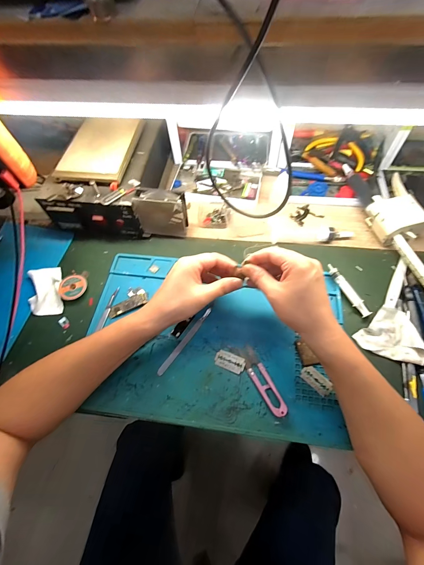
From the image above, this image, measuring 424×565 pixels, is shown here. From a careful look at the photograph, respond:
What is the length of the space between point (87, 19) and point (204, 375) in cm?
39.3

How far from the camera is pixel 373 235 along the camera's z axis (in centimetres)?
46.7

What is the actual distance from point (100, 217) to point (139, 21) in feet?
0.898

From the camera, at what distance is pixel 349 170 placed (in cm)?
50.6

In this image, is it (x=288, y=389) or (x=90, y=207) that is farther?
(x=90, y=207)

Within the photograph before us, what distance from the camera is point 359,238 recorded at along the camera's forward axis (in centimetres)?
46.8

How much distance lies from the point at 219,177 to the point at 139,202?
0.681ft

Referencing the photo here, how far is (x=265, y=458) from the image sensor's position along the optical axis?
91.4 centimetres

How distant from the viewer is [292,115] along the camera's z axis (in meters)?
0.470

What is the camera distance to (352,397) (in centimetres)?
28.7

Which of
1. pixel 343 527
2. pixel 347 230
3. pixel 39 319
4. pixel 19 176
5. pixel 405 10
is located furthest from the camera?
pixel 343 527

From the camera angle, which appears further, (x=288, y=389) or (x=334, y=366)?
(x=288, y=389)

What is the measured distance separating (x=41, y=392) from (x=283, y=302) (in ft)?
0.963

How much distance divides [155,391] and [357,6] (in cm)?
45.2

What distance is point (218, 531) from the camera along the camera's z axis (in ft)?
2.685

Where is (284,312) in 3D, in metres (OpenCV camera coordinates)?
(0.082, 0.034, 0.300)

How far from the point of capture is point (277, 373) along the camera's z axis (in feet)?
1.175

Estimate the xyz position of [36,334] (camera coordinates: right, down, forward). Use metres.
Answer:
(-0.273, 0.081, 0.410)

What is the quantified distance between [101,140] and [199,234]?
0.239 m

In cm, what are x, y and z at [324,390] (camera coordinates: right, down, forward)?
(14.7, 14.2, 34.6)

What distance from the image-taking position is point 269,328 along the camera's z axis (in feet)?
1.275

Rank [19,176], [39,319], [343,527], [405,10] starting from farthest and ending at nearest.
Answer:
[343,527] → [39,319] → [19,176] → [405,10]

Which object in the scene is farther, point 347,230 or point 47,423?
point 347,230
